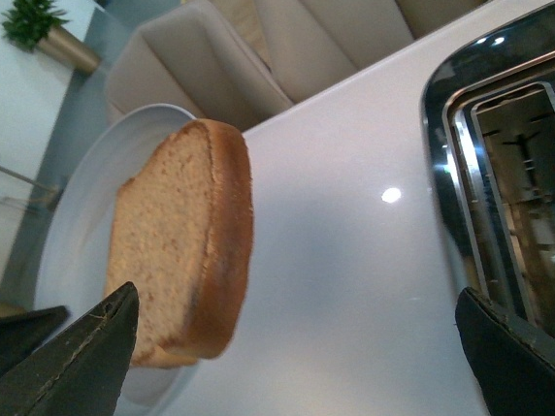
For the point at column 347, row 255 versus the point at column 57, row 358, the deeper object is the point at column 347, row 255.
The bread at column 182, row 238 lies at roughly 6.4 inches from the camera.
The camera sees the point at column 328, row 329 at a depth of 17.7 inches.
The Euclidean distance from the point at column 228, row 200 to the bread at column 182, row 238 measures 1.2 inches.
